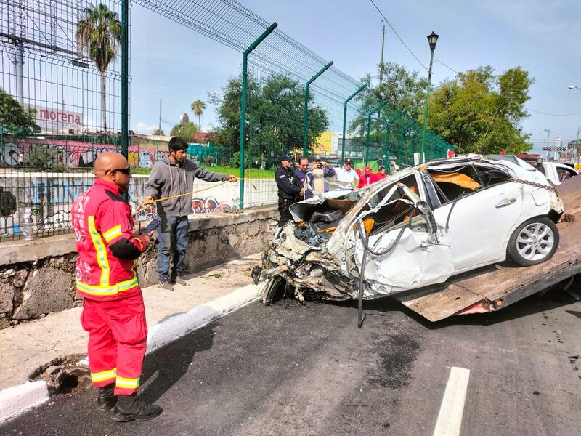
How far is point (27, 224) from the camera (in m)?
4.574
